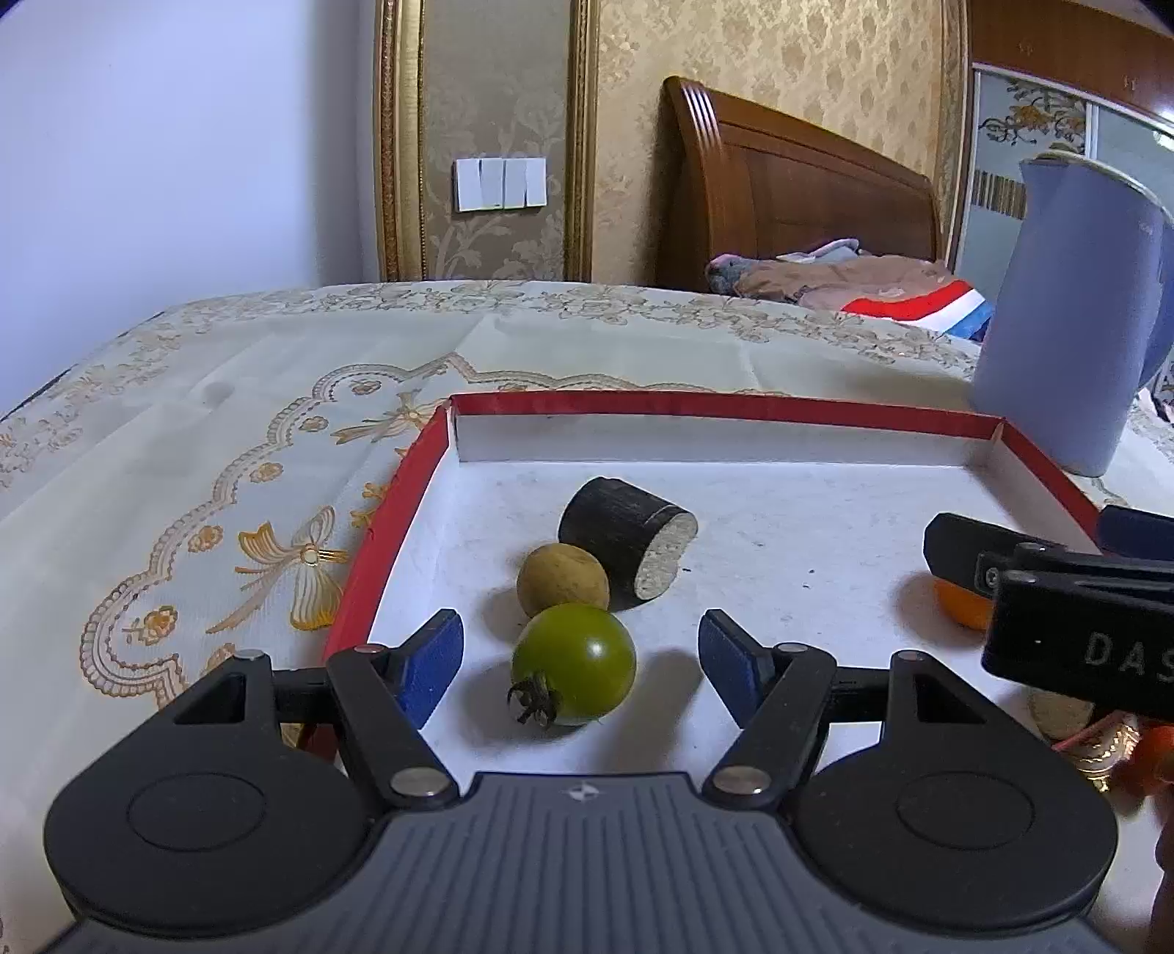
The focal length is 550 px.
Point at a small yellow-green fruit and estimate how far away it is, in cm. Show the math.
Position in the image: (556, 574)
Endpoints: (516, 583), (605, 573)
Span in pixels = sqrt((605 - 516)^2 + (583 - 573)^2) = 90 px
Actual span: about 2.8 cm
Depth = focal length * actual span / span in pixels = 550 * 2.8 / 90 = 17.1 cm
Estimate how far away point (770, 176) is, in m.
1.151
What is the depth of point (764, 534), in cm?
22.1
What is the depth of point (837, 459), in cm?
26.5
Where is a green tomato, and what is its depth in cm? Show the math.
Position in the image: (572, 667)
Endpoints: (512, 659), (634, 674)
Span in pixels = sqrt((634 - 512)^2 + (674 - 659)^2) = 123 px
Actual span: about 3.2 cm
Depth = focal length * actual span / span in pixels = 550 * 3.2 / 123 = 14.3 cm
